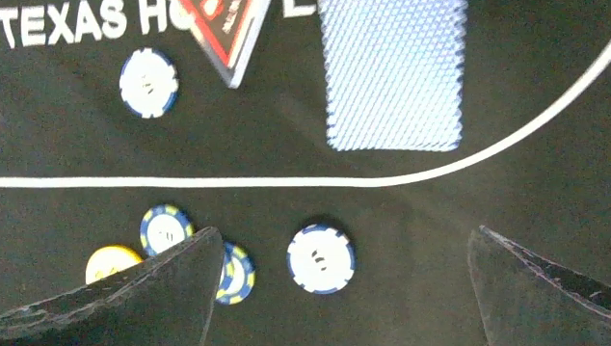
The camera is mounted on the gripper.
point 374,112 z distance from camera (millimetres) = 206
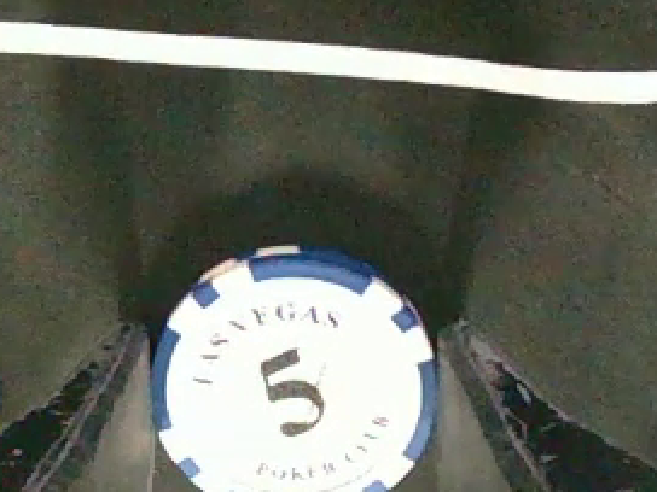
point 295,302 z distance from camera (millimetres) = 142
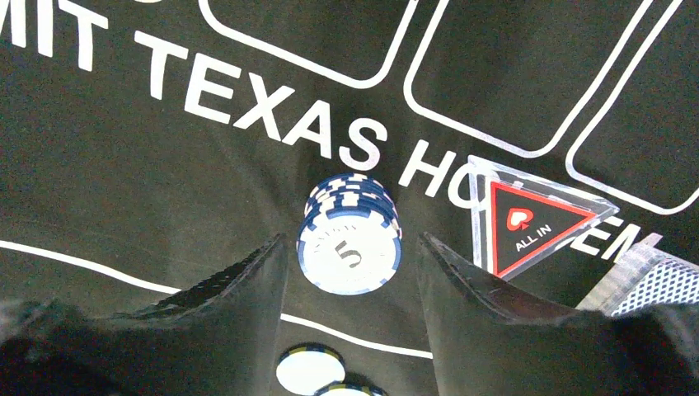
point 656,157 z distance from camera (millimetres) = 154
